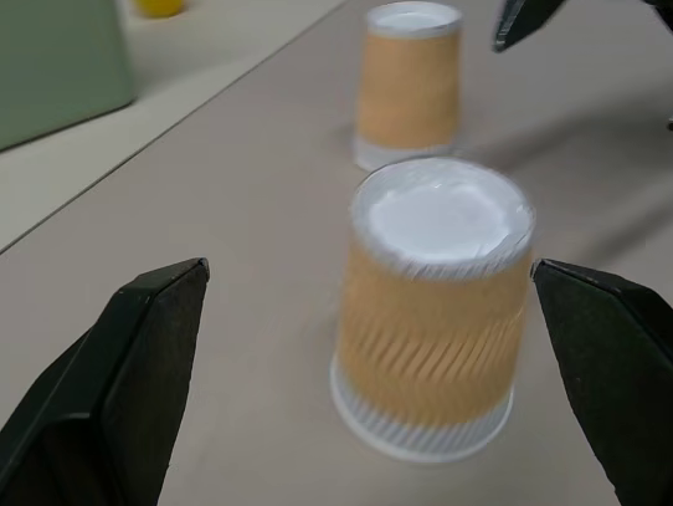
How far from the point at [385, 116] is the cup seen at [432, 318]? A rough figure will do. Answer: 18 centimeters
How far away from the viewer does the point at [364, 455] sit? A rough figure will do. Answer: 18 centimeters
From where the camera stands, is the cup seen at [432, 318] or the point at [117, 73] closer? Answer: the cup seen at [432, 318]
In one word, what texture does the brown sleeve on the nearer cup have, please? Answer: Ridged
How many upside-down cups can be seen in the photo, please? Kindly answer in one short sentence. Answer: There are two upside-down cups.
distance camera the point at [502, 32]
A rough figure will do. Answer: 19 centimeters
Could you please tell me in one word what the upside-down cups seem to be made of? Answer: Paper
